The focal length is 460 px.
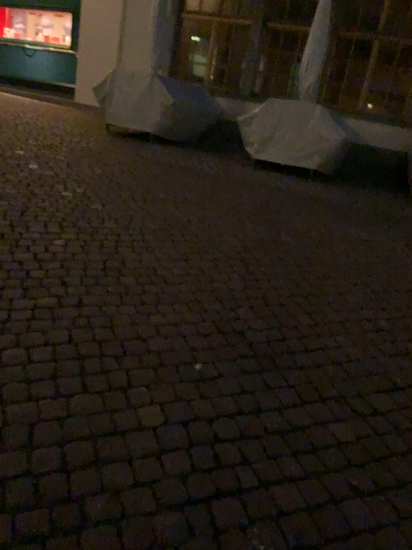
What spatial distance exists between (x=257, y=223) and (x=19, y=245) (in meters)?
2.02

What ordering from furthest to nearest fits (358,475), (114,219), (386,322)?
(114,219) > (386,322) > (358,475)

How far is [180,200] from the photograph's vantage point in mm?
4305

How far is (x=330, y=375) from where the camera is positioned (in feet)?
7.11

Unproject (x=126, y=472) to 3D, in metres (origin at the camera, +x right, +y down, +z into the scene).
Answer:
(-0.25, 0.66, 1.48)

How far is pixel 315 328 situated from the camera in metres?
2.54

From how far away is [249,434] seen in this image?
1739 millimetres

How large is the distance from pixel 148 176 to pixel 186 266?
2.03 metres

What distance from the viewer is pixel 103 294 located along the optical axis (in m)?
2.50

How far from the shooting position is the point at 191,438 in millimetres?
1677

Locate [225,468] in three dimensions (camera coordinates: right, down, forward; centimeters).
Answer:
(7, 68, 157)

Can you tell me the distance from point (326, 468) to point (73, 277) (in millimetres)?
1681

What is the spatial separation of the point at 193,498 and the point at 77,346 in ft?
2.94

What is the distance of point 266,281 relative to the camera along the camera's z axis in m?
2.96

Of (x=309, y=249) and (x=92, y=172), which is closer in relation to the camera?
(x=309, y=249)

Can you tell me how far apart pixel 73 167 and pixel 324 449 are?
3.65 metres

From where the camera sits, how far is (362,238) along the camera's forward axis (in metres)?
4.16

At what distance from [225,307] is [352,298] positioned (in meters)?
0.91

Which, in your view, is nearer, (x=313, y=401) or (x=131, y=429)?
(x=131, y=429)

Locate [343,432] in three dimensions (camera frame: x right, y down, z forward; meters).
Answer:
(0.55, 0.64, 1.82)

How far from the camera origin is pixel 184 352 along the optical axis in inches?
84.6

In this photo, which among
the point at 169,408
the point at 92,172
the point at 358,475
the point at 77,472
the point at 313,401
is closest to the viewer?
the point at 77,472
